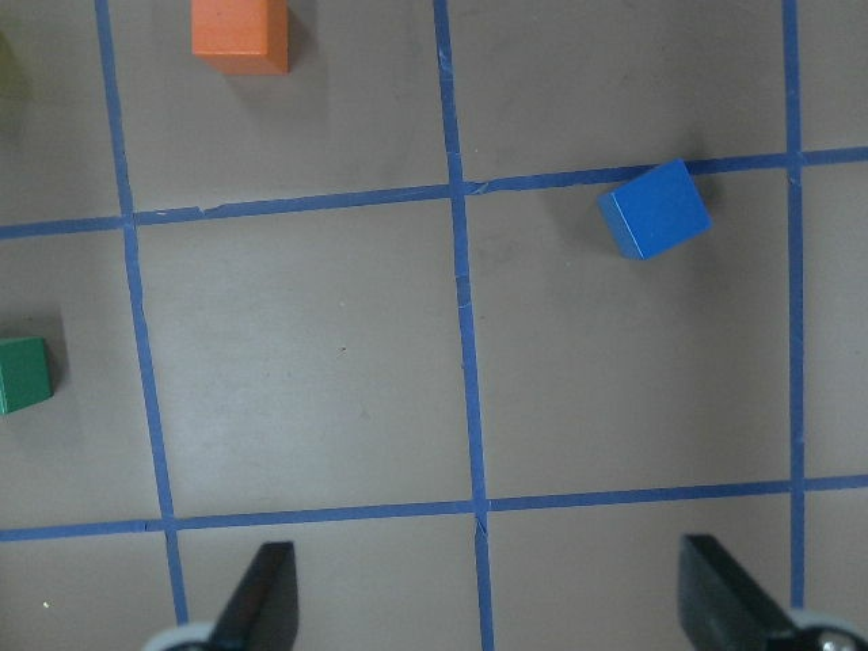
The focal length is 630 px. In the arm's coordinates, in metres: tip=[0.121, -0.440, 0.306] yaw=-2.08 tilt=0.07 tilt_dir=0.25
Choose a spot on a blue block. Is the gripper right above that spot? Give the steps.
Blue block: pixel (653, 213)
Spot straight below the gripper: (474, 377)
Offset right in the picture ≈ 0.114 m
Offset up in the picture ≈ 0.113 m
Picture right, in the arm's axes = (cos(yaw), sin(yaw)) = (cos(-2.08), sin(-2.08)) = (-0.487, -0.873)
Picture up, in the arm's axes = (-sin(yaw), cos(yaw)) = (0.873, -0.487)
Move = offset right × picture right + offset up × picture up = 0.114 × (-0.487, -0.873) + 0.113 × (0.873, -0.487) = (0.043, -0.155) m
New position = tip + move = (0.121, -0.440) + (0.043, -0.155) = (0.164, -0.595) m
Distance to move = √(0.043² + (-0.155)²) = 0.161 m
Lined up (within 0.02 m)? 0.161 ≥ 0.02, so no
